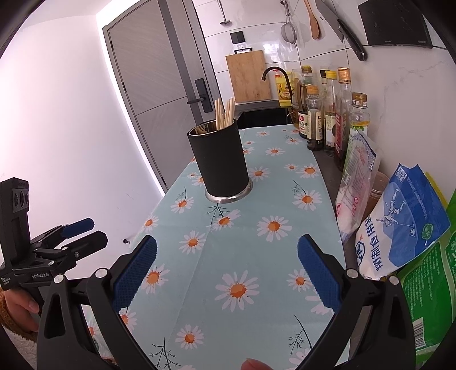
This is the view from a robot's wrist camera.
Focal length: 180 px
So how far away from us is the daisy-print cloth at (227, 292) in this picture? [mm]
225 millimeters
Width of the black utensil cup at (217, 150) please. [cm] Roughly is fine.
10 centimeters
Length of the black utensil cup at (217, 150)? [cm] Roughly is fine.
19 centimeters
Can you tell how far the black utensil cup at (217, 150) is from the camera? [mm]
331 millimeters
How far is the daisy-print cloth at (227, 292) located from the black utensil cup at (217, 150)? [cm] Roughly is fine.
25 centimeters
